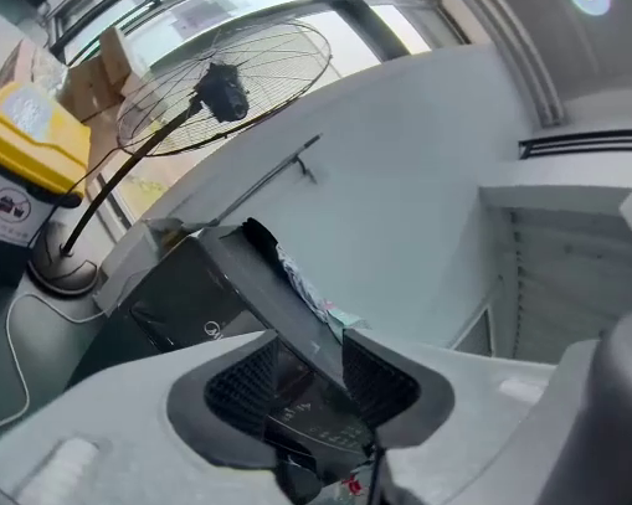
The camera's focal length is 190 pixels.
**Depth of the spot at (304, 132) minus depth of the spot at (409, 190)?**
Depth difference is -21.4 centimeters.

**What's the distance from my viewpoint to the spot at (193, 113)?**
It's 52.0 centimeters away.

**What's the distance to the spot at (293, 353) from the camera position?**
It's about 20.7 centimeters away.

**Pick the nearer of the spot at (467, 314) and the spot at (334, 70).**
The spot at (334, 70).

